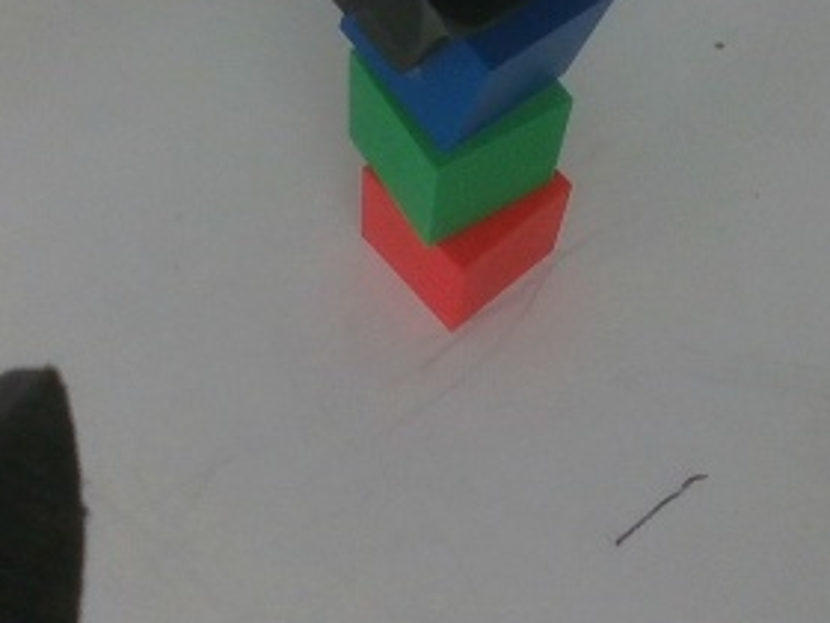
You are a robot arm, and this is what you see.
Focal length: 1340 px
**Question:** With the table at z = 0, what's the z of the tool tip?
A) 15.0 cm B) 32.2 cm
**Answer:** B

